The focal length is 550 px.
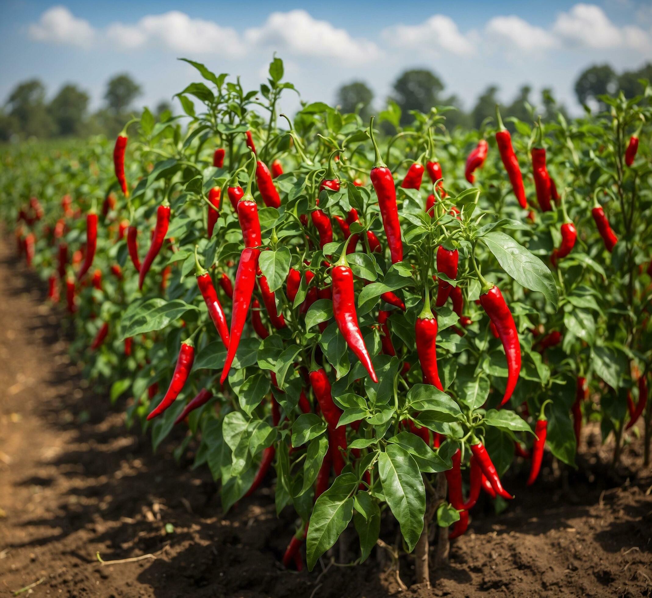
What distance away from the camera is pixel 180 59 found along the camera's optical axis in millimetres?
2520

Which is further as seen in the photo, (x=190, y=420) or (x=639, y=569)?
(x=190, y=420)

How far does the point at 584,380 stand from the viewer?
10.7 feet

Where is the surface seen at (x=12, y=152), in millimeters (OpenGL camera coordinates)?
(-13355, 6233, -23578)

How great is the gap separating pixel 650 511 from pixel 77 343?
586cm

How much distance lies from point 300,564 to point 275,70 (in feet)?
8.23

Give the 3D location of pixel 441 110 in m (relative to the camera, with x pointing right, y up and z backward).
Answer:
(0.60, 0.99, -2.90)

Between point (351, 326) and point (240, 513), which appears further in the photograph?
point (240, 513)

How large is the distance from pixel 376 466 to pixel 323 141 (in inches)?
57.7

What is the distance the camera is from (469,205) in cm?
205

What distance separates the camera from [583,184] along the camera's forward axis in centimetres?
385

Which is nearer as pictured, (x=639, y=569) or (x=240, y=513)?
(x=639, y=569)

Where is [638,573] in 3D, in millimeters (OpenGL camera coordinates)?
(1445, -1270, -2566)

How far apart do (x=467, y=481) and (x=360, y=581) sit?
86cm

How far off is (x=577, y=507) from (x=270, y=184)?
263cm

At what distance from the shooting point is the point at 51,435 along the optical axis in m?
5.71

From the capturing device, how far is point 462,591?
8.56ft

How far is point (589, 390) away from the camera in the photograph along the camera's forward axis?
3.66m

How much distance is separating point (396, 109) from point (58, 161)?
9658mm

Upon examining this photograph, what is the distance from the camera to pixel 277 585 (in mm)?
2875

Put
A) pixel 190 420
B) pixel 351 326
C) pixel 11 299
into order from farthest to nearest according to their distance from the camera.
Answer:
1. pixel 11 299
2. pixel 190 420
3. pixel 351 326

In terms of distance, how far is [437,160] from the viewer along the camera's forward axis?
2916 millimetres

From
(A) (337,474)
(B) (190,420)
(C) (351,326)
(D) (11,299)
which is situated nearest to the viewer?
(C) (351,326)
